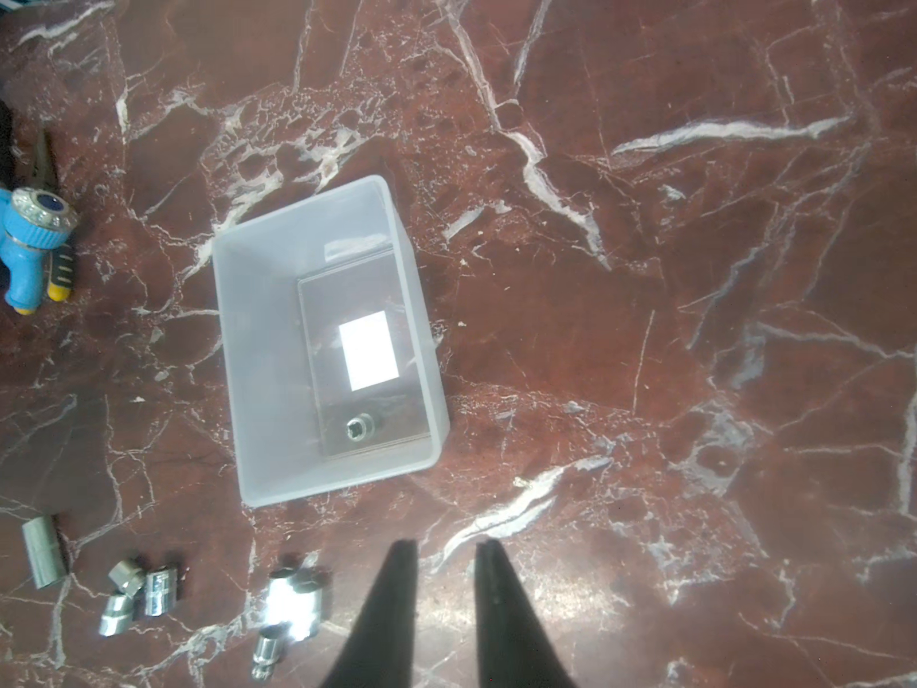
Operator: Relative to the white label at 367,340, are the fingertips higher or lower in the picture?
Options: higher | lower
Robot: lower
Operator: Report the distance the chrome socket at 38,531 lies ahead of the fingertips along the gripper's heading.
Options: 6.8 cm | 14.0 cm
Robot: 14.0 cm
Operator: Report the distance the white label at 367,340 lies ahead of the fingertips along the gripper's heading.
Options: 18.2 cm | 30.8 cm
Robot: 18.2 cm
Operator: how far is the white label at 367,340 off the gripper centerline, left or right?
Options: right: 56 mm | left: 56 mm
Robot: left: 56 mm
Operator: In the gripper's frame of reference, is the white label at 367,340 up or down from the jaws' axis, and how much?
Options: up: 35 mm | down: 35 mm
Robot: down: 35 mm
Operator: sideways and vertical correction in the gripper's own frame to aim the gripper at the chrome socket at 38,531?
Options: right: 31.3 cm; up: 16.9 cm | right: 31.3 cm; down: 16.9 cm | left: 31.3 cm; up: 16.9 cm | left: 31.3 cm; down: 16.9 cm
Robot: left: 31.3 cm; down: 16.9 cm
